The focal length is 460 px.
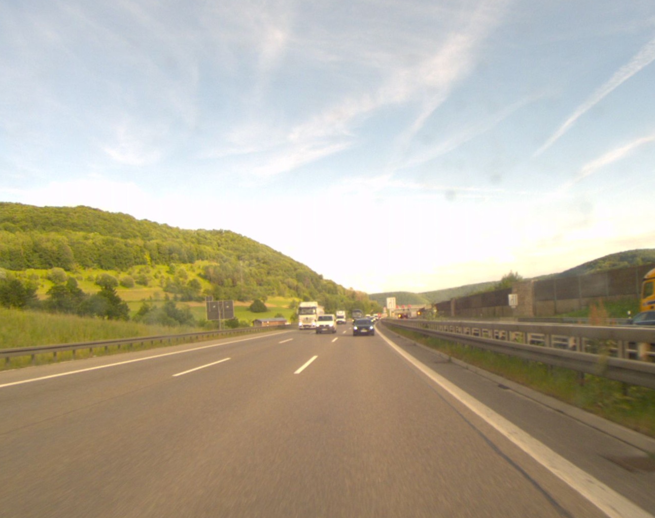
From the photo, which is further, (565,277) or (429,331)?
(565,277)

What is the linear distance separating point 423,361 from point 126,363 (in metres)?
11.9

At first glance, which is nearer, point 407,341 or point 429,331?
point 429,331

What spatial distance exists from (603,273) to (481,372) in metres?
46.7

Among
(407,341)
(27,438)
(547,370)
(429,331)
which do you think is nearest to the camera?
(27,438)

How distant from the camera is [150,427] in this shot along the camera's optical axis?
720 centimetres

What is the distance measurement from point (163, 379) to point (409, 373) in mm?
7092

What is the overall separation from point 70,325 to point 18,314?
2.61m

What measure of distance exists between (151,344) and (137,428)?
24.9 m

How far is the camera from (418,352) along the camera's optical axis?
19.6 m

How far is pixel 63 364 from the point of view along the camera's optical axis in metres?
19.6

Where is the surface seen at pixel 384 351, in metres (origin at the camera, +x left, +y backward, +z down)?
(-2.76, -21.28, 4.38)

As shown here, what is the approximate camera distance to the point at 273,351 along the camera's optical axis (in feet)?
74.4

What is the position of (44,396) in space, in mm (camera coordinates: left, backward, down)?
(6505, -10671, 3217)

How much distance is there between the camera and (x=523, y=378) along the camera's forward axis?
356 inches

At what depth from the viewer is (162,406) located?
9013mm

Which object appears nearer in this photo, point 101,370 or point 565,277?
point 101,370

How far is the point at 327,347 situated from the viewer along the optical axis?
24674 millimetres

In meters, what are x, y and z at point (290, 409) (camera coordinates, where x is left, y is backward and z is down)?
(0.67, -8.31, 2.80)

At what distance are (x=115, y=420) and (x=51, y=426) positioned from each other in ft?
3.11

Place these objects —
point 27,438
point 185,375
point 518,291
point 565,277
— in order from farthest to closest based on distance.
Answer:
point 518,291 > point 565,277 > point 185,375 > point 27,438

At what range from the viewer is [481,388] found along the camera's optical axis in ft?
32.1

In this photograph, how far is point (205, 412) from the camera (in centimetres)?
826
